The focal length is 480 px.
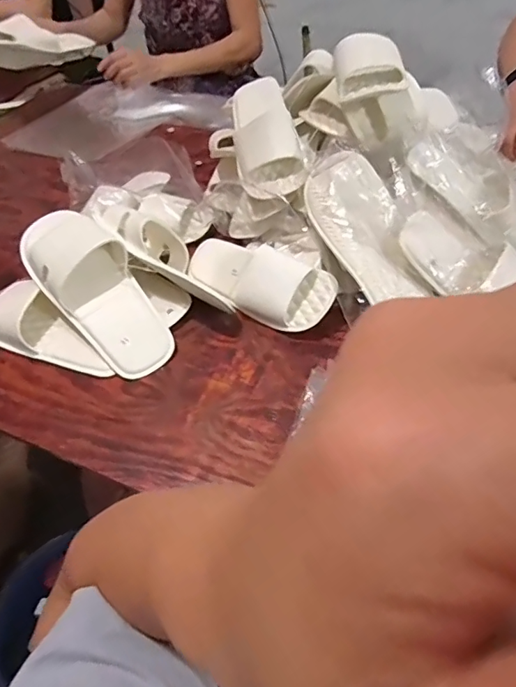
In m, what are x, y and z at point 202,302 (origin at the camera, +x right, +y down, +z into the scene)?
(-0.080, -0.059, 0.688)

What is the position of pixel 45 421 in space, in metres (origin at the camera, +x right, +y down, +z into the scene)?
(-0.263, 0.096, 0.590)

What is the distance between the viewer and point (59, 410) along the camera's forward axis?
60.1 centimetres

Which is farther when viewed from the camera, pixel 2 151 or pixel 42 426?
pixel 2 151

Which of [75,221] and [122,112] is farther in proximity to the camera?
[122,112]

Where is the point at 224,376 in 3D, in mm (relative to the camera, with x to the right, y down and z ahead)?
(-43, 43, 618)

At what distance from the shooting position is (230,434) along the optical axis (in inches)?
22.02

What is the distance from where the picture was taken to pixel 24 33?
101.5 cm

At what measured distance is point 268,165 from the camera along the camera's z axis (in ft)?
2.265

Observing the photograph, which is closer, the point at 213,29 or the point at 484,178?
the point at 484,178

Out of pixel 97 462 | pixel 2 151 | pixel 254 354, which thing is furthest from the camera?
pixel 2 151

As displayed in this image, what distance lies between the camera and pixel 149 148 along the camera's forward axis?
96.3cm

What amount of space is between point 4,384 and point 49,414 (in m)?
0.089

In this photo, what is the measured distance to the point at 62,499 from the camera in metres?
1.130

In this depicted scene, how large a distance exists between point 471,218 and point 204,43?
0.902 meters

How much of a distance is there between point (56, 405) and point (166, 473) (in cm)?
18.3

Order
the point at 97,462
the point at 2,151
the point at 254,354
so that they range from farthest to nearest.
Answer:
the point at 2,151 → the point at 254,354 → the point at 97,462

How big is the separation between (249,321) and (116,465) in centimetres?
26.0

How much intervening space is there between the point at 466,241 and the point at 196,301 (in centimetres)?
38.7

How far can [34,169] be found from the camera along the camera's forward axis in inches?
39.09

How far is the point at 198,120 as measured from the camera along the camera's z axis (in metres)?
1.091

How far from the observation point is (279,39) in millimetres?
2491

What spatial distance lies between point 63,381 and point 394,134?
0.574 metres
